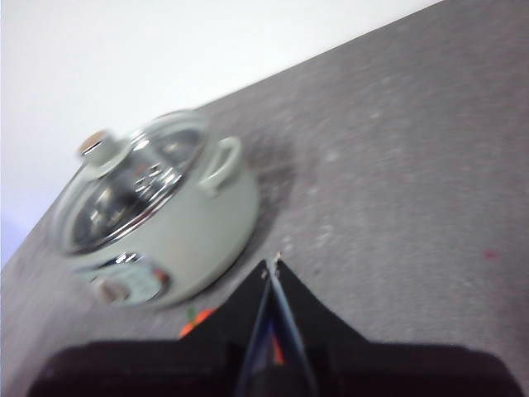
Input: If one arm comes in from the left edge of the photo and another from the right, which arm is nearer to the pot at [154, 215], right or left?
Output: left
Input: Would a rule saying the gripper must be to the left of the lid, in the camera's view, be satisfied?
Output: no
